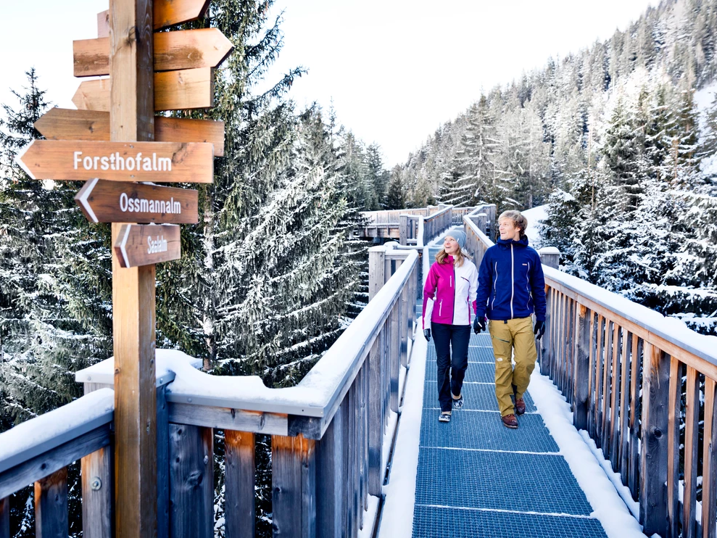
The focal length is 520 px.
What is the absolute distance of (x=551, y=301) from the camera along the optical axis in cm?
549

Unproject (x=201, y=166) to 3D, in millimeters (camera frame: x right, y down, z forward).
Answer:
(-590, -384, 1930)

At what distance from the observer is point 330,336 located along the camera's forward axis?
17387 mm

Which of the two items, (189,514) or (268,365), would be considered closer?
(189,514)

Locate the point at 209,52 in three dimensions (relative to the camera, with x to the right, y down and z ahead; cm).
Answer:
(-58, -84, 200)

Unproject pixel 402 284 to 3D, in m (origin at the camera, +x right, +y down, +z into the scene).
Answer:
(0.42, 0.15, 5.11)

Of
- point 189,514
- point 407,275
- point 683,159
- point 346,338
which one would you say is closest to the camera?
point 189,514

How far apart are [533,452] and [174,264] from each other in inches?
358

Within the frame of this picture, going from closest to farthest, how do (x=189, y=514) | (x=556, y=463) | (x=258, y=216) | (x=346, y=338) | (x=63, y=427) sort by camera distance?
(x=63, y=427), (x=189, y=514), (x=346, y=338), (x=556, y=463), (x=258, y=216)

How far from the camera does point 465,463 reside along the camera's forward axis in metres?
4.03

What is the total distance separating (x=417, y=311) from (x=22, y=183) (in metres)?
11.3

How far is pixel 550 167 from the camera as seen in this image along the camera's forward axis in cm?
6522

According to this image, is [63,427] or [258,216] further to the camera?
[258,216]

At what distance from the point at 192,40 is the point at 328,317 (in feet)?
49.0

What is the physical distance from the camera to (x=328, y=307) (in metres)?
16.9

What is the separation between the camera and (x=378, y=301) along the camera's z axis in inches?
135

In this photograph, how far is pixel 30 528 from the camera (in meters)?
11.3

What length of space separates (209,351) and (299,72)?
23.4ft

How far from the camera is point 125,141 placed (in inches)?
74.9

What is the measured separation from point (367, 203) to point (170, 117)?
4409cm

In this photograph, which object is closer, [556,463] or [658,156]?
[556,463]

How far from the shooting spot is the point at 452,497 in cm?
357

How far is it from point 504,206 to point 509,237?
42.4 meters
